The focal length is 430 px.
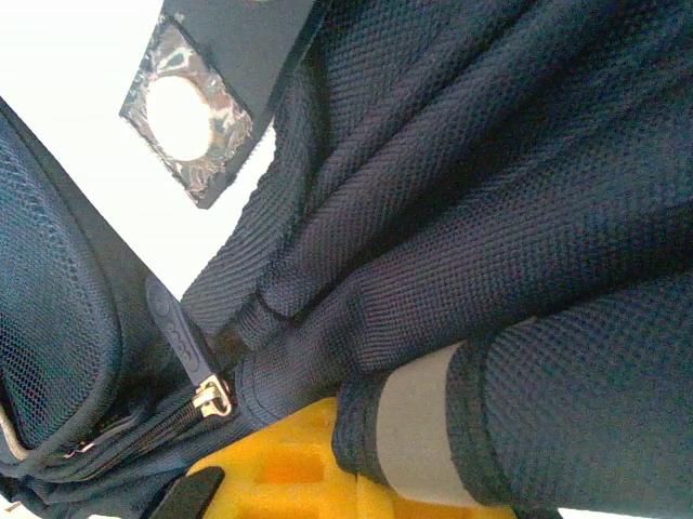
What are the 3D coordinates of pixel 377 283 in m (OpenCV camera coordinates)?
(0.006, 0.004, 0.077)

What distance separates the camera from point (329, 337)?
86 millimetres

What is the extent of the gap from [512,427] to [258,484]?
0.117 ft

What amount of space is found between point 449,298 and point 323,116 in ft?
0.125

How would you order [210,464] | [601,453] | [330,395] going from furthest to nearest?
[330,395] > [210,464] > [601,453]

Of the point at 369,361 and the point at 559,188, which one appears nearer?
the point at 559,188

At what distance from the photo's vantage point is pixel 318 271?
8.5 cm

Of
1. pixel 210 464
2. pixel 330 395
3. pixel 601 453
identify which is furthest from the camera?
pixel 330 395

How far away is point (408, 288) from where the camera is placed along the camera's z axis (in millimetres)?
73

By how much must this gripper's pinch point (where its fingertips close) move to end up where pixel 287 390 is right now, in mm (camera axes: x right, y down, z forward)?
(-15, -6, 2)

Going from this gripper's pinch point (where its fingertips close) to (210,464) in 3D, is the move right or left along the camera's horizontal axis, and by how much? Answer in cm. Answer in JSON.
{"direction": "left", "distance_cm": 2.3}

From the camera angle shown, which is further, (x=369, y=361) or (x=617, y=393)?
(x=369, y=361)

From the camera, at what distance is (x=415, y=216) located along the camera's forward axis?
7.6 centimetres

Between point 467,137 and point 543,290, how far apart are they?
2.6cm

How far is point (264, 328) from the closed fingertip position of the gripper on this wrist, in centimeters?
2.9

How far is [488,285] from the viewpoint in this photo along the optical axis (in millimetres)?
66

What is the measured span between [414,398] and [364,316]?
2.3 centimetres

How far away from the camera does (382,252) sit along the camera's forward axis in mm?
80

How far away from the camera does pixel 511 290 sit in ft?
0.211

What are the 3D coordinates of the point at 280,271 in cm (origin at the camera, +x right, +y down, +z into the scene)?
(-1.3, 0.2, 8.8)

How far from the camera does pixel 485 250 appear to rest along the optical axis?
0.065 meters

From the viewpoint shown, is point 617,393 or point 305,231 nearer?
point 617,393

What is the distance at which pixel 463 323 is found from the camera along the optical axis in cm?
6.9

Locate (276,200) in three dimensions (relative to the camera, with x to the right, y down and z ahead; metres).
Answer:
(-0.013, -0.012, 0.082)
